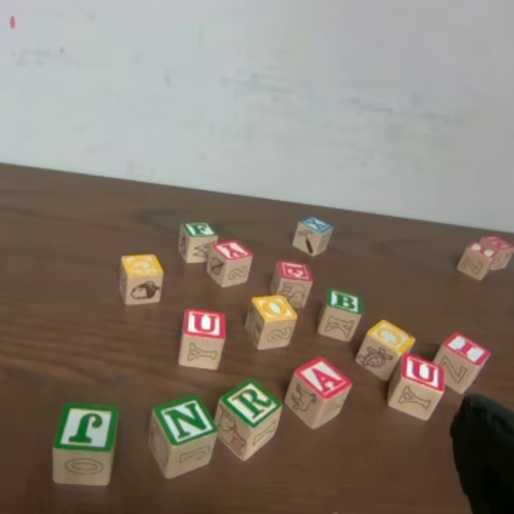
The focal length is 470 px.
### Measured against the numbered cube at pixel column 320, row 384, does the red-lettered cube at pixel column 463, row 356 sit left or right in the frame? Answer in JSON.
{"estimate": "right"}

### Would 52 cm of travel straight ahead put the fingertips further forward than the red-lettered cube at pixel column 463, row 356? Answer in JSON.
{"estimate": true}

